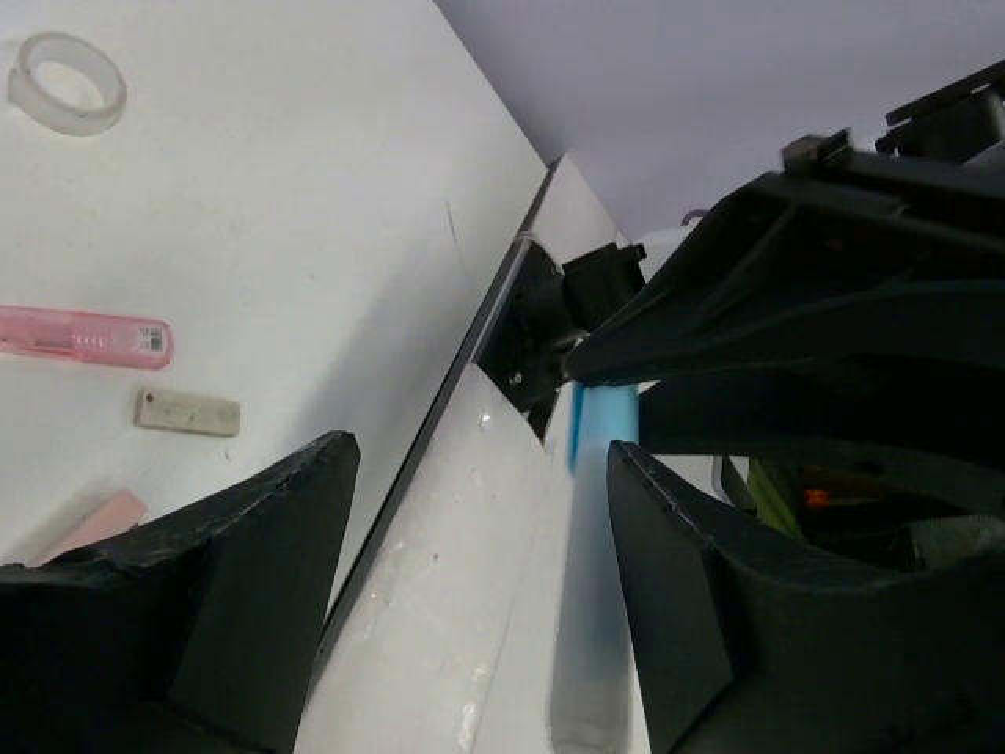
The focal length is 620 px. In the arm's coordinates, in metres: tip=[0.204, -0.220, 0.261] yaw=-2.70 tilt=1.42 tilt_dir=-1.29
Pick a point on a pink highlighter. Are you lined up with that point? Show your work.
Pink highlighter: pixel (96, 338)
Spot straight below the gripper: (110, 567)
Gap right in the image ≈ -0.040 m
Gap up in the image ≈ 0.106 m
Image right, in the arm's axes = (cos(yaw), sin(yaw)) = (cos(-2.70), sin(-2.70)) = (-0.904, -0.427)
Image up, in the arm's axes = (-sin(yaw), cos(yaw)) = (0.427, -0.904)
Move = gap right * image right + gap up * image up = -0.040 * (-0.904, -0.427) + 0.106 * (0.427, -0.904) = (0.081, -0.079) m
Goal = tip + move = (0.204, -0.220) + (0.081, -0.079) = (0.285, -0.299) m
Length of the move = sqrt(0.081^2 + (-0.079)^2) = 0.113 m
Lined up (within 0.02 m)? 0.113 >= 0.02, so no
